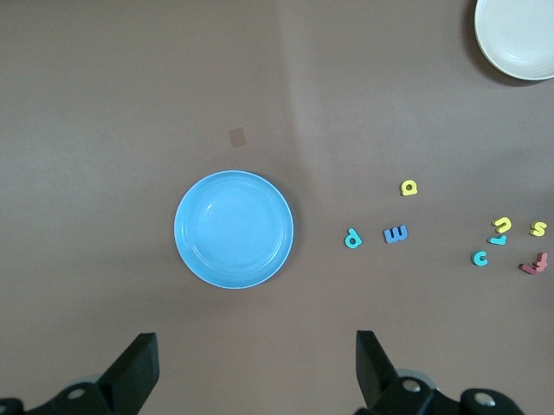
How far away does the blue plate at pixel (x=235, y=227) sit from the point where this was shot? 57.2 centimetres from the camera.
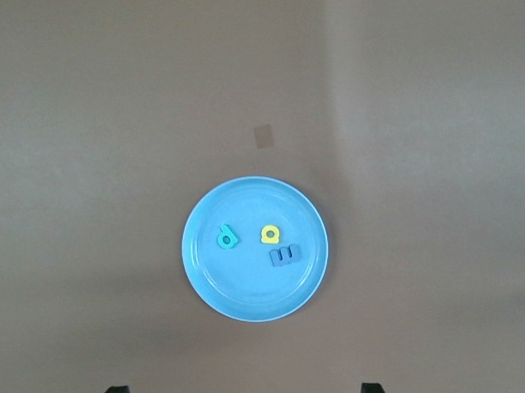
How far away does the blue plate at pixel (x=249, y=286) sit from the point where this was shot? 55.0 centimetres from the camera.
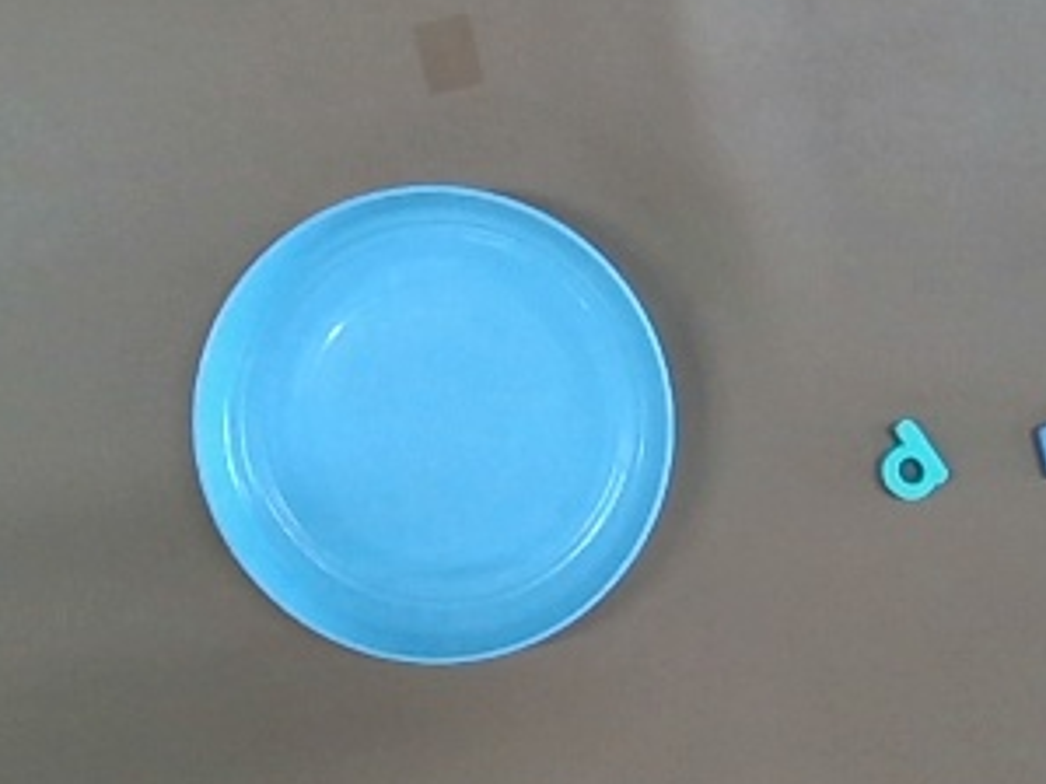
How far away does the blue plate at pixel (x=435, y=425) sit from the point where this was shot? 57.5 centimetres from the camera.
